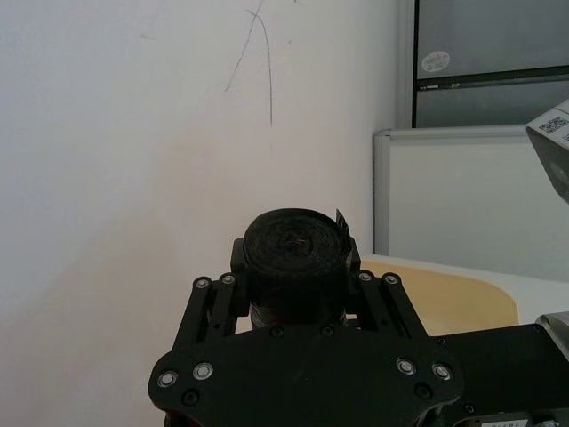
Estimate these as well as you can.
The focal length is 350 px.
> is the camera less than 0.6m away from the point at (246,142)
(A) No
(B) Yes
B
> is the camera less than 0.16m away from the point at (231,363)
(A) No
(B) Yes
B
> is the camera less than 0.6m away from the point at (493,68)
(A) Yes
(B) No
B
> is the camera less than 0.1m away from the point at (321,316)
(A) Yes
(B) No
B
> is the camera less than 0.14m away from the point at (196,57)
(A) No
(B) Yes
A
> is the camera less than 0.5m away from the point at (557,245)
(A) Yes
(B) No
B
